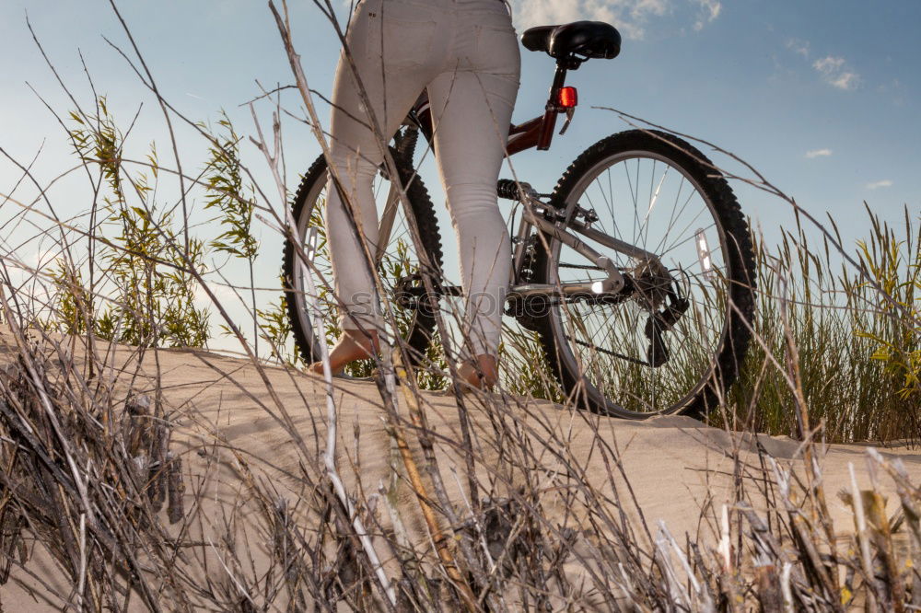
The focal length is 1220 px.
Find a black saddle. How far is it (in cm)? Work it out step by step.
Position in the image: (575, 40)
Endpoints: (521, 39), (620, 40)
Span in pixels = √((620 − 521)² + (40 − 39)²) = 99 px
Actual span ≈ 22.8 cm
Distance = focal length × actual span / span in pixels = 1220 × 22.8 / 99 = 281.0 cm
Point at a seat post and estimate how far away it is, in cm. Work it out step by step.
Position in the image: (552, 100)
Endpoints: (541, 150), (568, 55)
Span in pixels = √((568 − 541)² + (150 − 55)²) = 99 px
Actual span ≈ 23.4 cm
Distance = focal length × actual span / span in pixels = 1220 × 23.4 / 99 = 288.4 cm
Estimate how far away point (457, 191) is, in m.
2.496
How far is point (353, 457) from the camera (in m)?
2.163
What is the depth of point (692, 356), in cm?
293.3
